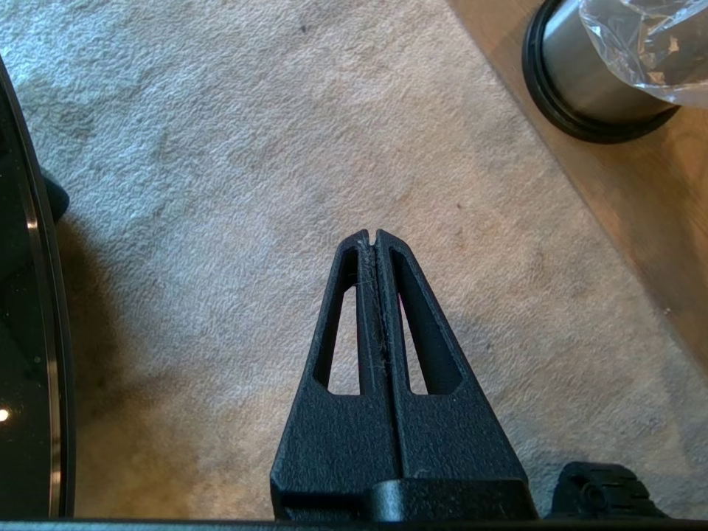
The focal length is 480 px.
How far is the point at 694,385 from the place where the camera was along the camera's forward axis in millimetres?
674

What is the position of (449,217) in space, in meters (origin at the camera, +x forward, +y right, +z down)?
(0.661, 0.129, -0.064)

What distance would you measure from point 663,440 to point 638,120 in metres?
0.43

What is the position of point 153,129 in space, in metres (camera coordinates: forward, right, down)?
(0.641, -0.273, -0.184)

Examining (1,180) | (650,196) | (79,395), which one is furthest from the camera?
(650,196)

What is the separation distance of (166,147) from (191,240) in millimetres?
132

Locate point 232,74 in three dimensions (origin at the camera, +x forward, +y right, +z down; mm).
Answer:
(651, -166, -260)

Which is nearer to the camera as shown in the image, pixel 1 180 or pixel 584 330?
pixel 1 180

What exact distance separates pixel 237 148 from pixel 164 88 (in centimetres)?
13.0

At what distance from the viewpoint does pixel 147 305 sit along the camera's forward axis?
63.1 cm

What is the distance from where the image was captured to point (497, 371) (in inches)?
25.83

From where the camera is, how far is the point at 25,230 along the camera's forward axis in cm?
19.8

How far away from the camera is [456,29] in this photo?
0.68 meters

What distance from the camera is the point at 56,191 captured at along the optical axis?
588 mm

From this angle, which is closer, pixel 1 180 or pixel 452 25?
pixel 1 180

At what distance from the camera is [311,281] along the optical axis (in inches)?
25.43

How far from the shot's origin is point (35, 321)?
19.6cm

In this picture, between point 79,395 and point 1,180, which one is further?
point 79,395

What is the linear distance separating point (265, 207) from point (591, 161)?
45.3cm

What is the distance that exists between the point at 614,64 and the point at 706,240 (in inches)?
15.41

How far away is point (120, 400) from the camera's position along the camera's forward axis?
0.62 meters

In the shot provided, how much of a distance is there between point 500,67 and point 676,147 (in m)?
0.27

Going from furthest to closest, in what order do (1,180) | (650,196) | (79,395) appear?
(650,196)
(79,395)
(1,180)
